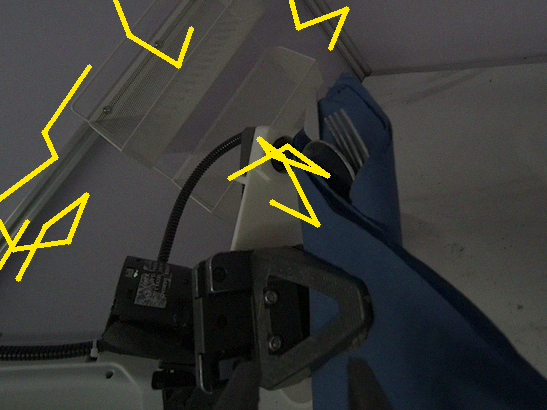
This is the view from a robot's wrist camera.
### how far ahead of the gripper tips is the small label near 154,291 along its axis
11.9 centimetres

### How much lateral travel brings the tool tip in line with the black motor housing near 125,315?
left by 11.2 centimetres

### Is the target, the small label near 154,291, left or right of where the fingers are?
left

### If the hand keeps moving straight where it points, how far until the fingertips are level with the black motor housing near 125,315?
10.4 centimetres

